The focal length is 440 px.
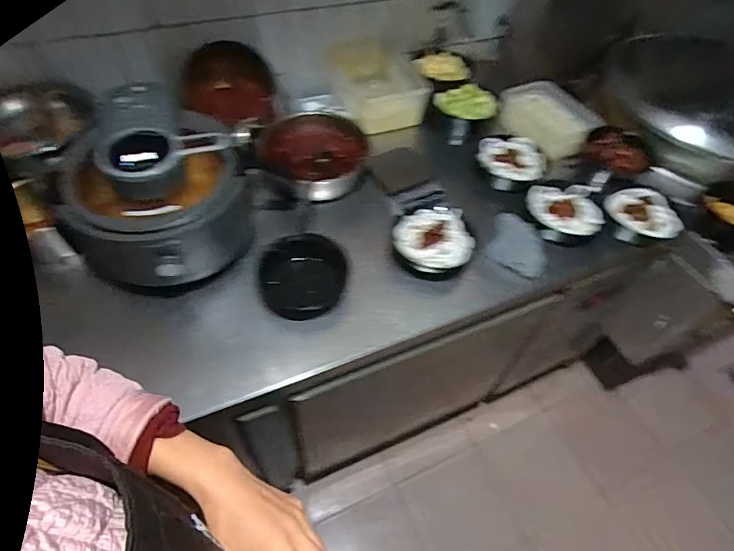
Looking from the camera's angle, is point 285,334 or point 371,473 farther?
point 371,473

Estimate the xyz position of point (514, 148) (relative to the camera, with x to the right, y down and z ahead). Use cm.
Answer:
(35.1, -30.1, 105.0)

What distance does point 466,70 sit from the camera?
114.5cm

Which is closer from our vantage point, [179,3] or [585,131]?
[179,3]

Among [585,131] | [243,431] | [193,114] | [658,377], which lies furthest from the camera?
[658,377]

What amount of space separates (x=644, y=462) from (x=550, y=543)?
43.3 cm

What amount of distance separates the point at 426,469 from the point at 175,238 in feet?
3.729

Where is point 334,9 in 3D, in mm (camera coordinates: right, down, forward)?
(-78, -649, 1078)

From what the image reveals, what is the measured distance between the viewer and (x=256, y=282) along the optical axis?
859mm

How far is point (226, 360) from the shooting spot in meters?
0.776

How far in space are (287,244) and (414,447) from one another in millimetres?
941

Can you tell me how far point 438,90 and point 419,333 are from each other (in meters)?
0.650

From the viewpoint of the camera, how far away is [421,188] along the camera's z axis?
984mm

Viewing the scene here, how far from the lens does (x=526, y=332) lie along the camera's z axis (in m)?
1.041

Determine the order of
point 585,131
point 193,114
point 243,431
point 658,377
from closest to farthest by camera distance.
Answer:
point 243,431 < point 193,114 < point 585,131 < point 658,377

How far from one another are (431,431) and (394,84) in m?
1.110

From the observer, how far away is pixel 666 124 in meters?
1.110

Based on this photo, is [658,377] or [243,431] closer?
[243,431]

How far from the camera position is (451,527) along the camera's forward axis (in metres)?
1.367

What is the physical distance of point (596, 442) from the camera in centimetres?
147.6

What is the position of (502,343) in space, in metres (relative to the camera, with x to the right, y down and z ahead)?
(0.325, 0.163, 1.060)

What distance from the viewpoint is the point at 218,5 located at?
0.858 m

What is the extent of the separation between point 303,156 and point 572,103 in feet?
2.336
